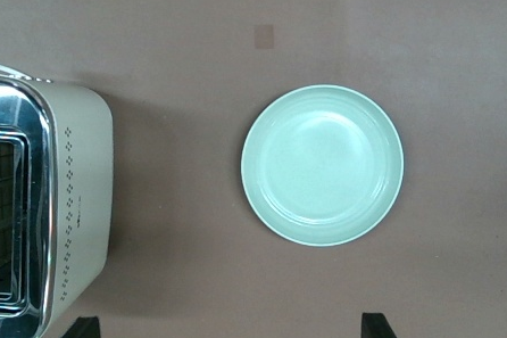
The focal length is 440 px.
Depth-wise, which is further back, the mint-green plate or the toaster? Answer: The mint-green plate
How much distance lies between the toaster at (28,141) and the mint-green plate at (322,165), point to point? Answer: 0.332 m
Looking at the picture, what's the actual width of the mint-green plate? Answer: 0.201 m
